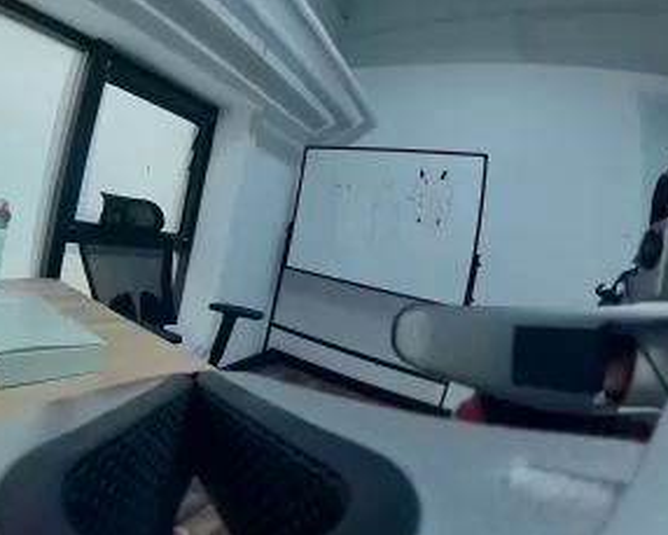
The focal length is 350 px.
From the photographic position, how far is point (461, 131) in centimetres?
246.6

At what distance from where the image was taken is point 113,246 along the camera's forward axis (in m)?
1.194

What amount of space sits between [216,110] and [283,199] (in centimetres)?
81.1

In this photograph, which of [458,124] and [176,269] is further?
[458,124]

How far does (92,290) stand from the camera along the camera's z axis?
1070 millimetres

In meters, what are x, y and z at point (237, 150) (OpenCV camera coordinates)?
(-0.523, -0.664, 1.895)

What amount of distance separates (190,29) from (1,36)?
85.0 centimetres

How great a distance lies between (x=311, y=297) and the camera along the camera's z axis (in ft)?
8.751

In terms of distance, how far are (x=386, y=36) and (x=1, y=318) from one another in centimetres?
306.9

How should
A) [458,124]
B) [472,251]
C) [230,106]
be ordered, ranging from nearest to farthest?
[230,106], [472,251], [458,124]

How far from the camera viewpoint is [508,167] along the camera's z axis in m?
2.392

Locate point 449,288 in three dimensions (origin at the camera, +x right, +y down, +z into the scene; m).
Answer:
(0.659, 0.127, 2.171)

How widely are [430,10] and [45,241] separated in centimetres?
308.7

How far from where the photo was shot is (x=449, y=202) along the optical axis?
2.153 m

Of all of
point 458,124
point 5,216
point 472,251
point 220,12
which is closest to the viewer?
point 5,216

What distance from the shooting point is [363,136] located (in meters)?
2.678

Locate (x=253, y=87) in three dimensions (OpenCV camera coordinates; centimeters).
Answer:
(-40.7, -103.4, 184.2)

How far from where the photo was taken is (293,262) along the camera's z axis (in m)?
2.475

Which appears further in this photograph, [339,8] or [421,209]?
[339,8]

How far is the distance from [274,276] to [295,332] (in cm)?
43.6

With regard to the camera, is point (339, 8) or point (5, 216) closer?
point (5, 216)

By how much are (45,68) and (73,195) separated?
57.6 cm

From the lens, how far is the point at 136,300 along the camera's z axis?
50.21 inches
